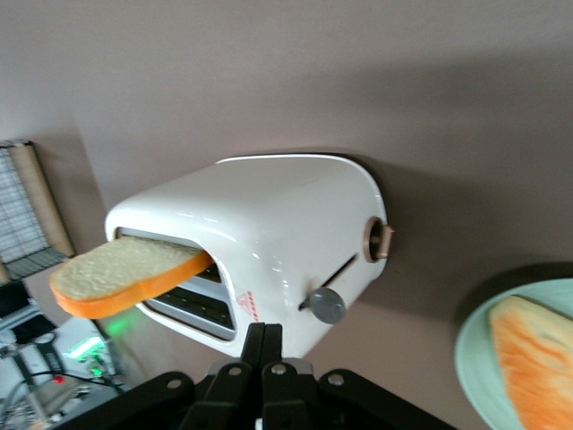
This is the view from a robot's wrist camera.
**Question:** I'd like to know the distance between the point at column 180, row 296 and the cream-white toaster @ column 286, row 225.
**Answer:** 155 mm

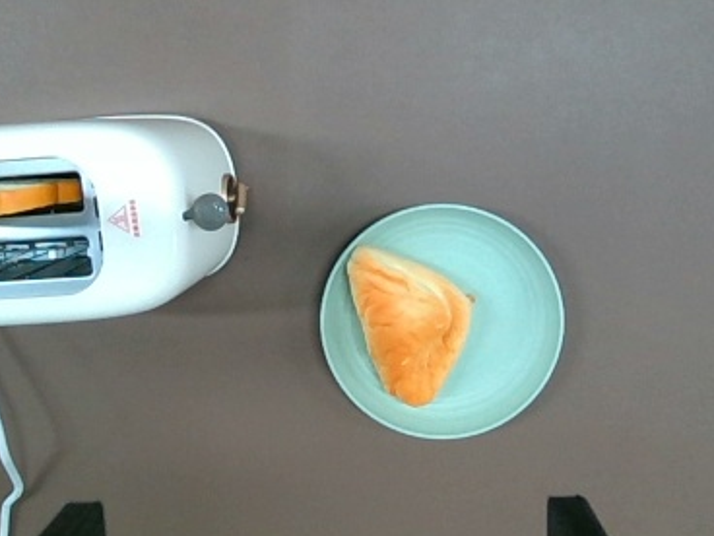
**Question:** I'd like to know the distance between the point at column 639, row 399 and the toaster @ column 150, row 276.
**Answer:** 420 mm

